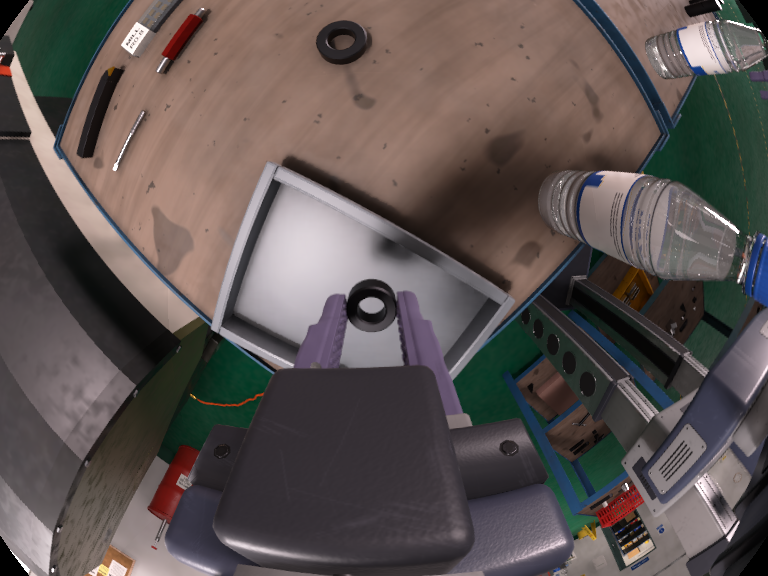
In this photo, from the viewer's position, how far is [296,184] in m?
0.188

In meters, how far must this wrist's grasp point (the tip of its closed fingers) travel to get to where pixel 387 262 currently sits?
0.080

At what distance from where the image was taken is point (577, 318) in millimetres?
1323

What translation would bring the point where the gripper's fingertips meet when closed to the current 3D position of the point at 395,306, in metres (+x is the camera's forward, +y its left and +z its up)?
(-0.011, -0.014, 0.000)

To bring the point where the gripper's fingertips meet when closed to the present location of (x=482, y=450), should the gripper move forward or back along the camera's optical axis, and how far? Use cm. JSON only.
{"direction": "back", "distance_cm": 11.7}

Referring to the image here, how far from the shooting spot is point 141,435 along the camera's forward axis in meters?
0.441

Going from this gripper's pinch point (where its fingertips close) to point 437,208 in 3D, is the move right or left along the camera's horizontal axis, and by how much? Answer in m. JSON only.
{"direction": "right", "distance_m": 0.054}

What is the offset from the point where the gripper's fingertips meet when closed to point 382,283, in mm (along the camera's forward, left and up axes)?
(-7, -7, 13)

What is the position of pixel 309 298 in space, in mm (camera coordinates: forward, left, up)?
(252, 70, -10)

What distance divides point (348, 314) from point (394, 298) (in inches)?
1.11

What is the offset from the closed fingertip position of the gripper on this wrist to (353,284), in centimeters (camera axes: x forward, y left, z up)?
(8.0, 2.0, 1.4)

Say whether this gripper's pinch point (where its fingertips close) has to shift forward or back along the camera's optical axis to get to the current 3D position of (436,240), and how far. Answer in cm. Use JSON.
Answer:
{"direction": "forward", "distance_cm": 7.0}

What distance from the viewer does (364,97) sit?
19.0 cm

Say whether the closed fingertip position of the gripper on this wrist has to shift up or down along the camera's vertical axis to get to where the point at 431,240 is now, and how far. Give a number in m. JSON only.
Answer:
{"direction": "up", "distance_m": 0.052}

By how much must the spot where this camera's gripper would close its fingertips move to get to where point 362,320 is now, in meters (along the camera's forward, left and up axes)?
(-0.007, 0.005, -0.009)

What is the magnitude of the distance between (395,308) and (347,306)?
0.028 meters

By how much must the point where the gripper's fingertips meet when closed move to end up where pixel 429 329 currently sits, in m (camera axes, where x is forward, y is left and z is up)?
(-0.046, -0.028, -0.008)

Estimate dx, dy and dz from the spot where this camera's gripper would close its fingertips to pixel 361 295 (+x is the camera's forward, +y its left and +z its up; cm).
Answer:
(-1.4, 0.5, 0.6)

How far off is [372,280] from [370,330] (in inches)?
1.17

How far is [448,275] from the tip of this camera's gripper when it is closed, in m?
0.105
